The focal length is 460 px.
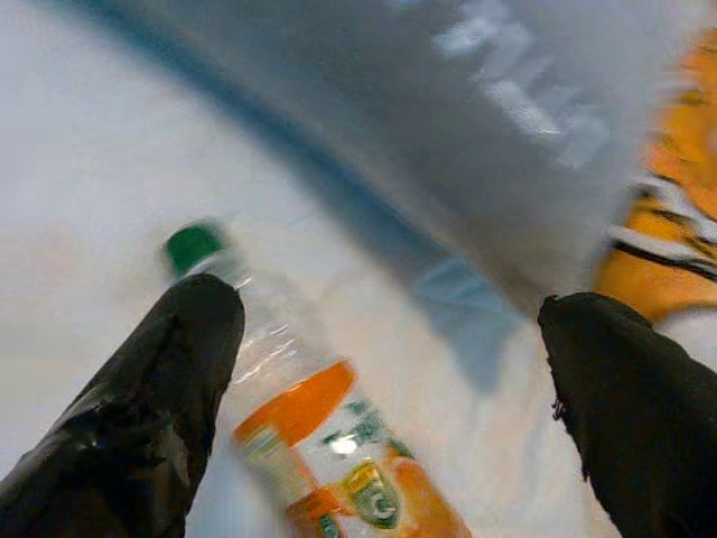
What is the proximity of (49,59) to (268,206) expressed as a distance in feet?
0.489

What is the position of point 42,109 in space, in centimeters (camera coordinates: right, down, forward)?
(-16.7, -8.3, 24.2)

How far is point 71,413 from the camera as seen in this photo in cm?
6.0

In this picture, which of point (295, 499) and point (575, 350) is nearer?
point (575, 350)

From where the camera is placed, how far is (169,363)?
69 millimetres

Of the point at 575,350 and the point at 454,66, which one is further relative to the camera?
the point at 454,66

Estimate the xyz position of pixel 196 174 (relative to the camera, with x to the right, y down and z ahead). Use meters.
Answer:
(-0.089, -0.050, 0.252)

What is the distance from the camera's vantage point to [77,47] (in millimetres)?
268

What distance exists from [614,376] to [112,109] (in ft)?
0.904

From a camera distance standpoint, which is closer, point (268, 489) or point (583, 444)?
point (583, 444)

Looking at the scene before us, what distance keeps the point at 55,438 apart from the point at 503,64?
18.3 cm

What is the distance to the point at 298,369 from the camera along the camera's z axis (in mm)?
198

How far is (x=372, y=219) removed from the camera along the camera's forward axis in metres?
0.278

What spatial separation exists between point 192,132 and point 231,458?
17.9 cm

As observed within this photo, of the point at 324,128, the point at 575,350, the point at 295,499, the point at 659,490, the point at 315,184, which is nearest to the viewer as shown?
the point at 659,490

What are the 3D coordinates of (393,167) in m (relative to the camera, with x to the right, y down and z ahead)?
(0.016, -0.043, 0.199)

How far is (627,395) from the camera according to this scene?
72 millimetres

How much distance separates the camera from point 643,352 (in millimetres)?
72

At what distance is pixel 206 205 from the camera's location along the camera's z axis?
245mm

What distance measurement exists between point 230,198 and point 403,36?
12.8cm

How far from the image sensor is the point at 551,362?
9.8cm

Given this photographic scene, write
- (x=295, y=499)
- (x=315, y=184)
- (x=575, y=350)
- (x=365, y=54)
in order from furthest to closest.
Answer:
(x=315, y=184), (x=365, y=54), (x=295, y=499), (x=575, y=350)

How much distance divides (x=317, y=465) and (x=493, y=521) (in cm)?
11.1
